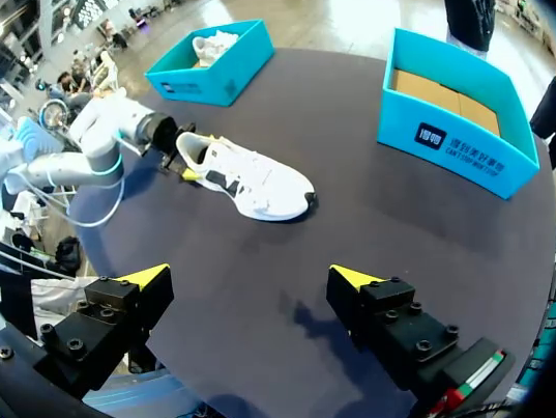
- the shoe at (267, 191) measured width: 99 millimetres
- the shoe at (267, 191) ↔ the shoe-filled box at (177, 79) distance: 481 millimetres
- nearest pick (the shoe at (267, 191), the shoe-filled box at (177, 79)): the shoe
